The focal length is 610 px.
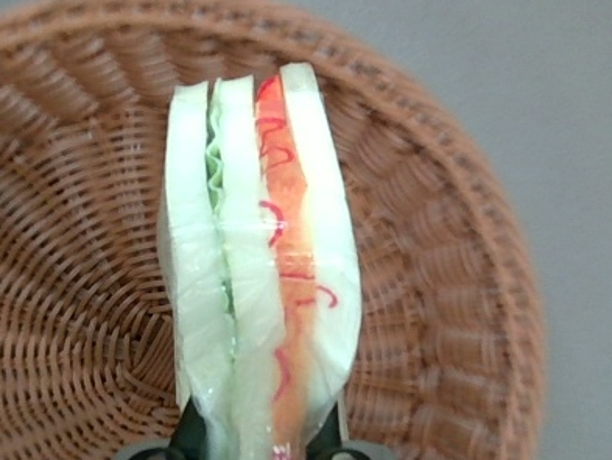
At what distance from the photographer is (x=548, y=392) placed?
30.3cm

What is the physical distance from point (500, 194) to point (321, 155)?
0.10 m

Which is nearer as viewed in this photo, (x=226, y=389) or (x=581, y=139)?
(x=226, y=389)

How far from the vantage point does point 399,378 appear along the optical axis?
0.28 metres

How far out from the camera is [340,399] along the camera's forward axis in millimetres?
144

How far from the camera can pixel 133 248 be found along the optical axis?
0.867 ft

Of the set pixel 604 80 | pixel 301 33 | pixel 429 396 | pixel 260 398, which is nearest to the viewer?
pixel 260 398

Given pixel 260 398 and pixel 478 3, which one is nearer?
pixel 260 398

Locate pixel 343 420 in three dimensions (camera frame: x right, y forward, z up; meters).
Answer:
(0.009, 0.142, -0.045)

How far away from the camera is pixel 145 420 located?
271mm

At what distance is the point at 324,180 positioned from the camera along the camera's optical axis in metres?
0.15

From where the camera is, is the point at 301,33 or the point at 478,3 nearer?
the point at 301,33

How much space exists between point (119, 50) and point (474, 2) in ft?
0.54

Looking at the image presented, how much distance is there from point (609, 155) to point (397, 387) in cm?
15.5

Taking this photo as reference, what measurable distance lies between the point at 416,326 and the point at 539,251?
0.07 m

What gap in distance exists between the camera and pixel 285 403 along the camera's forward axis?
0.438 feet

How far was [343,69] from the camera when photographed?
221 millimetres

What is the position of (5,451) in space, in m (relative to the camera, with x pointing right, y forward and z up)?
(-0.131, 0.265, -0.097)

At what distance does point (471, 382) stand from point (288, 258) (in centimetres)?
14.5

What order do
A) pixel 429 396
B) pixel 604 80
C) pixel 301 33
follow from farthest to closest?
pixel 604 80 → pixel 429 396 → pixel 301 33

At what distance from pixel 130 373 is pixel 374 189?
0.14 m

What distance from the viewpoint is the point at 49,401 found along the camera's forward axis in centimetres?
26.6

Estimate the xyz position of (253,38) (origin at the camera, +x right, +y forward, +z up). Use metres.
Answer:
(-0.019, 0.220, 0.070)
